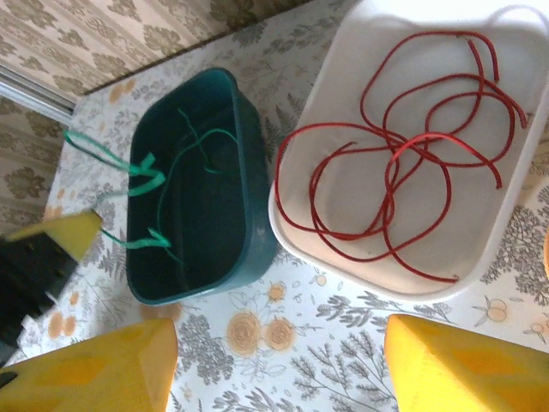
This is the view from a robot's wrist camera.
(1) How far left/right must the TCP travel to sit in line with the white plastic tray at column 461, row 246? I need it in centimeters. Positive means left.
Solution: -13.7
(2) How far away from the viewer does the white plastic tray sit? I need it in centimeters.
Solution: 24.7
(3) How far in the gripper's pointing direction does the teal bin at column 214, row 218 lie beyond the fingertips? I need it in centimeters.
Solution: 27.7
(4) In this picture, the teal bin is left of the gripper or right?
Solution: left
